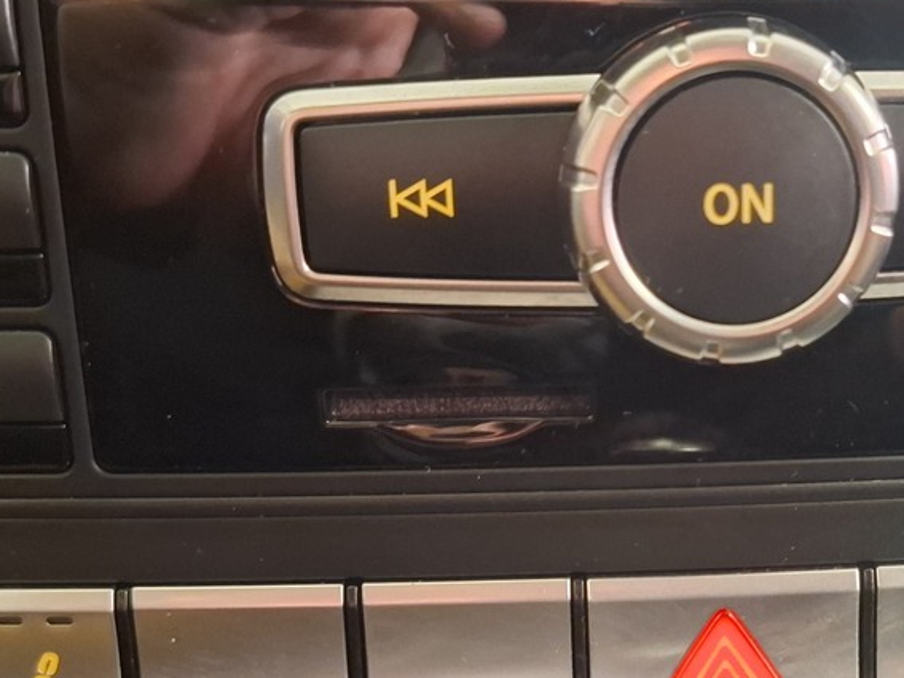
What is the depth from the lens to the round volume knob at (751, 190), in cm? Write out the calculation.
Opposite edges: (732, 21), (730, 365)
True size parallel to the image plane: about 3.2 cm
Apparent size = sqrt((732 - 730)^2 + (365 - 21)^2) = 344 px
Focal length: about 1530 px
Depth = focal length * true size / apparent size = 1530 * 3.2 / 344 = 14.2 cm
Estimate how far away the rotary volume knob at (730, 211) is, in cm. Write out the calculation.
Opposite edges: (730, 22), (730, 364)
True size parallel to the image plane: about 3.2 cm
Apparent size = 364 - 22 = 342 px
Depth = focal length * true size / apparent size = 1530 * 3.2 / 342 = 14.3 cm
